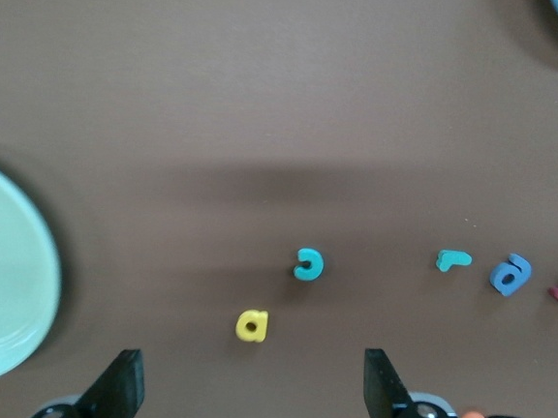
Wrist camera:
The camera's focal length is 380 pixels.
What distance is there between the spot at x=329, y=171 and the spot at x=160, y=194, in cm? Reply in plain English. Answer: The spot at x=329, y=171 and the spot at x=160, y=194 are 13.4 centimeters apart.
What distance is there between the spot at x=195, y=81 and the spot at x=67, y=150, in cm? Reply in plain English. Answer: The spot at x=195, y=81 and the spot at x=67, y=150 are 11.1 centimeters apart.
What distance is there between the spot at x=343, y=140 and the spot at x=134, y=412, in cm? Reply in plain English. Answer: The spot at x=343, y=140 and the spot at x=134, y=412 are 22.4 centimeters apart.
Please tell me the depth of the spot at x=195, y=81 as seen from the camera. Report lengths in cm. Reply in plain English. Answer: The depth of the spot at x=195, y=81 is 27.7 centimeters.
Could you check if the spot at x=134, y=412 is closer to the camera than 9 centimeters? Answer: No.
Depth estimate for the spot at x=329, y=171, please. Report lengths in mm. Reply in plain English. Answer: The range from the camera to the spot at x=329, y=171 is 295 millimeters.
